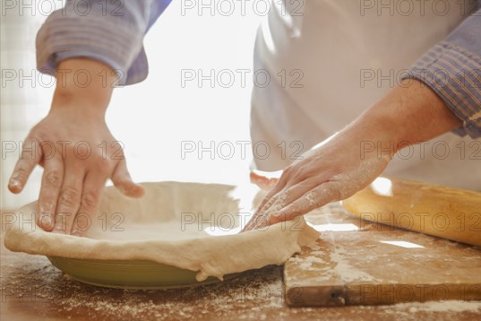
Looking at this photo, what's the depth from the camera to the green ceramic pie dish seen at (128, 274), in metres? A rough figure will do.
The green ceramic pie dish seen at (128, 274) sits about 0.78 m away.
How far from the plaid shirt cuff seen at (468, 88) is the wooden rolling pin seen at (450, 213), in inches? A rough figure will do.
The distance is about 5 in.
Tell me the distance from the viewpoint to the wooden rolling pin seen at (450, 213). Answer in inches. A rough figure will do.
Around 35 in.
